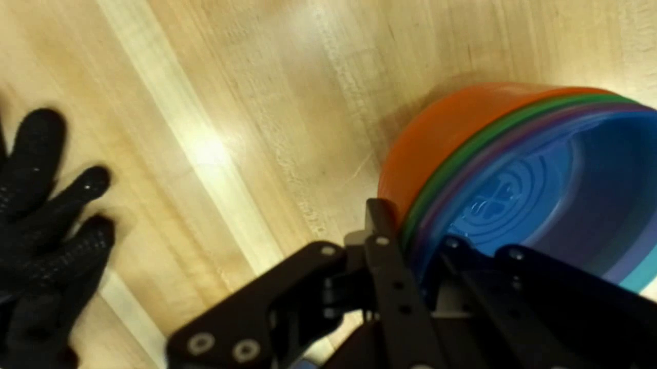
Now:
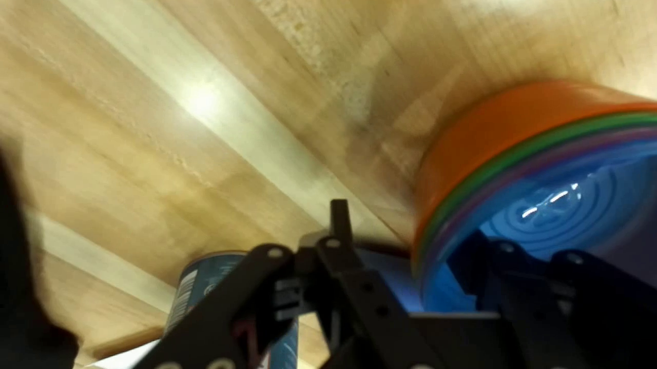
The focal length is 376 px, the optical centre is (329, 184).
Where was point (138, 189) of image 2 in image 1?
[186, 279]
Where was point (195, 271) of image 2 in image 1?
hidden
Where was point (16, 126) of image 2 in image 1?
[135, 223]
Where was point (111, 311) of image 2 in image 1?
[116, 349]
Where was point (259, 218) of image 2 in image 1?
hidden
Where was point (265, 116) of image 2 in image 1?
hidden
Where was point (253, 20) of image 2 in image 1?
[298, 221]
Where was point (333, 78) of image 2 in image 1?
hidden
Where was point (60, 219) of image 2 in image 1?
[124, 278]
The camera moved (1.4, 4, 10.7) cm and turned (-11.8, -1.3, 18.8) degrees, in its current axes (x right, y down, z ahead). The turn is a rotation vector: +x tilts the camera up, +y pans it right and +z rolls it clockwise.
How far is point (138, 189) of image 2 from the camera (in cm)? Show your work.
Match in image 1: (186, 279)
Lens distortion: small
Without the rotation = (186, 279) rotated by (11.8, 1.3, -18.8) degrees = (225, 238)
Disparity in x = 225 - 138 = 87 px
Pixels from centre = 225 - 329 = -104 px
Depth = (focal length · move right - pixels from centre · move ahead) / disparity = (376 · 1.4 - (-104) · 10.7) / 87 = (526.4 - (-1112.8)) / 87 = 1639.2 / 87 = 18.8 cm
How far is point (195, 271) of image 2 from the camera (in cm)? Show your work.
Match in image 1: hidden, so can't triangulate
Depth by eye ≈ 21.4 cm
